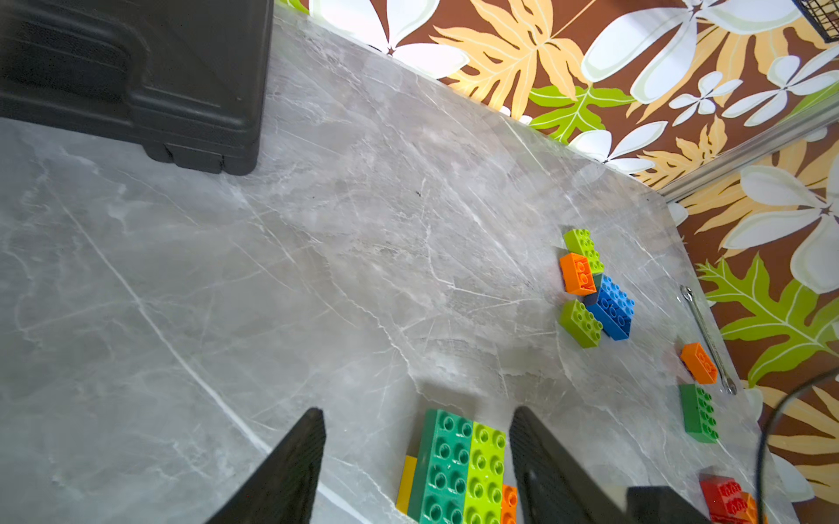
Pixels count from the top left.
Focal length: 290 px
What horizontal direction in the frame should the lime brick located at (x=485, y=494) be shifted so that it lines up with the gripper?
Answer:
left
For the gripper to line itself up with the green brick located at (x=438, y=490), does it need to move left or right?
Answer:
right
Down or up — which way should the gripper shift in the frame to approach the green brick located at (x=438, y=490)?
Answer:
down
